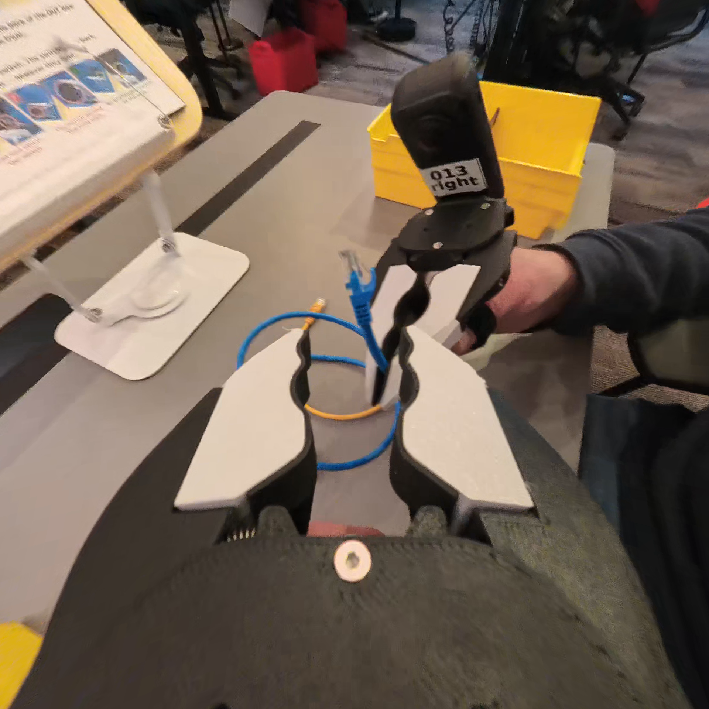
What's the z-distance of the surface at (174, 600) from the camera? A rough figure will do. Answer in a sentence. The surface at (174, 600) has a depth from the camera of 0.04m.
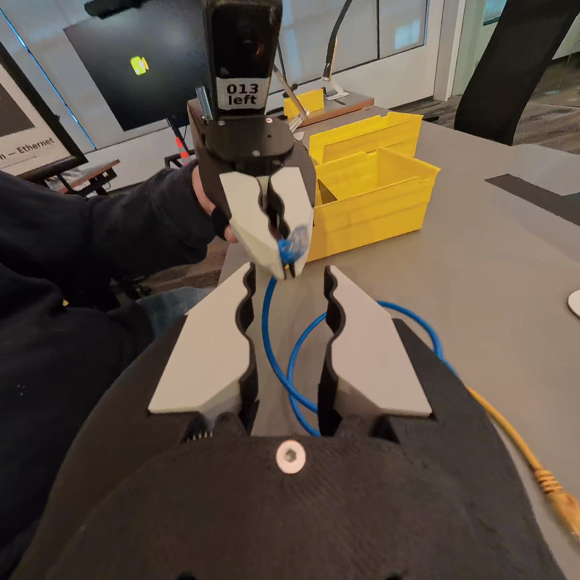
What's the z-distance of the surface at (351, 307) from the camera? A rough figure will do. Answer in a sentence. The surface at (351, 307) has a depth from the camera of 0.10m.
